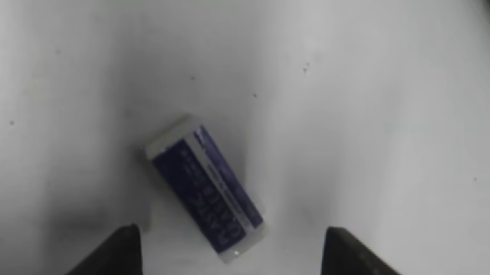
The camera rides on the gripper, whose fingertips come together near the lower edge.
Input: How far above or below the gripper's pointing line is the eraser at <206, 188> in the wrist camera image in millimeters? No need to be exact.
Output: The eraser at <206, 188> is 15mm up.
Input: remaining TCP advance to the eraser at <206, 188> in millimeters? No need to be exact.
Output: The eraser at <206, 188>: 20mm.
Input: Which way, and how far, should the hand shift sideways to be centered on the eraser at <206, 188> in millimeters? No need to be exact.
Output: From here, 8mm to the left.
